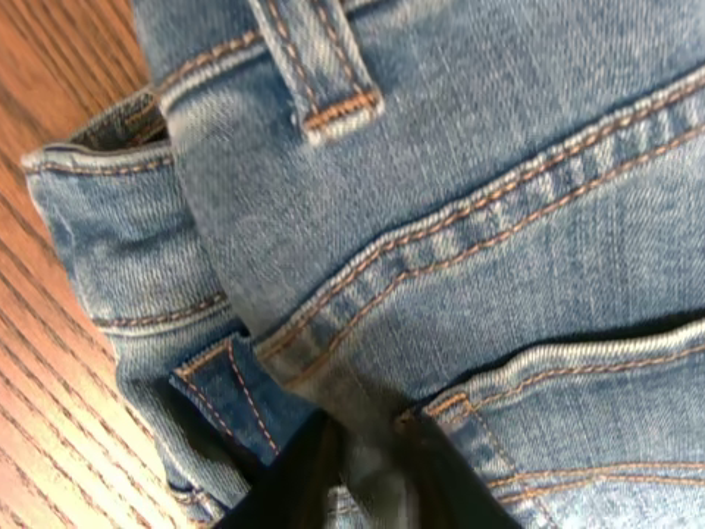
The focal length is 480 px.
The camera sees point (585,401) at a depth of 0.092 meters.
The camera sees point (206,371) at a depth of 0.092 meters.
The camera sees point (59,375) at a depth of 0.118 meters.
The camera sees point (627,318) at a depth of 0.087 meters.
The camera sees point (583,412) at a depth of 0.093 meters.
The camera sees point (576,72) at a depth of 0.074 meters.
